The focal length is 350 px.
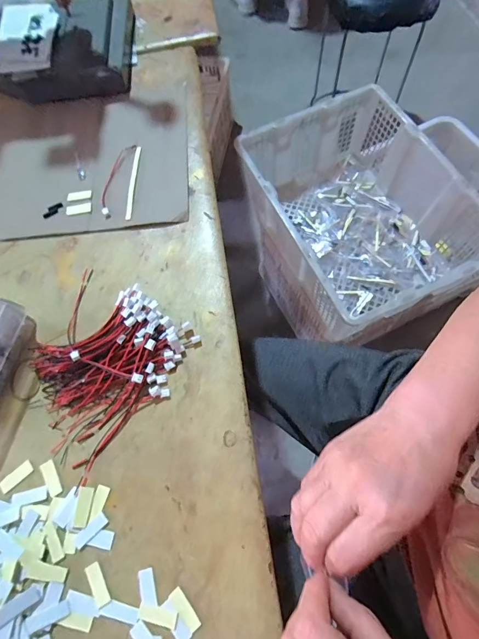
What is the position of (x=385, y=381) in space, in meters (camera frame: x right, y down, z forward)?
(0.190, 0.080, 0.456)

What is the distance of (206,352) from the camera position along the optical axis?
31.9 cm

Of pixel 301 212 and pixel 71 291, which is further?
pixel 301 212

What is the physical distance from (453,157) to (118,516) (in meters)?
1.139

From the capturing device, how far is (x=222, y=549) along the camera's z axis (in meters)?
0.262

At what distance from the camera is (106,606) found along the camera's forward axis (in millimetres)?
253

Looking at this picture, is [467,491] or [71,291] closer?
[467,491]

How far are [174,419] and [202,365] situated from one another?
0.051 meters

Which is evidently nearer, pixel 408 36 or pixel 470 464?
pixel 470 464

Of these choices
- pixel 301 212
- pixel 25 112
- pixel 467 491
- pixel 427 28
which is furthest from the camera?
pixel 427 28

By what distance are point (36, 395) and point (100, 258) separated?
0.145 metres

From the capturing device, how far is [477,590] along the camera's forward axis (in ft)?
0.790

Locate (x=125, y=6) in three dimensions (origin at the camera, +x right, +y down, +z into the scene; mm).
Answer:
(-157, -430, 482)

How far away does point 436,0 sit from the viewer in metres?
0.960

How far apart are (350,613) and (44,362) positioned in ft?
0.965

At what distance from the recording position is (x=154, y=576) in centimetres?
25.8

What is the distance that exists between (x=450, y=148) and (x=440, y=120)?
0.083 metres

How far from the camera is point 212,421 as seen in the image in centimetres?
29.4

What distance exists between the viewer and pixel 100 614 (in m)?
0.251

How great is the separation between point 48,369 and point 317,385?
34.1cm

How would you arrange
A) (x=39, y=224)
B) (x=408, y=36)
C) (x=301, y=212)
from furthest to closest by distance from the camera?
(x=408, y=36) → (x=301, y=212) → (x=39, y=224)

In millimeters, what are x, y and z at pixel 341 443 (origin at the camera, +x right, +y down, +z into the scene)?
(74, 90, 255)

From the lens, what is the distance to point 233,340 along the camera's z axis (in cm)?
32.2
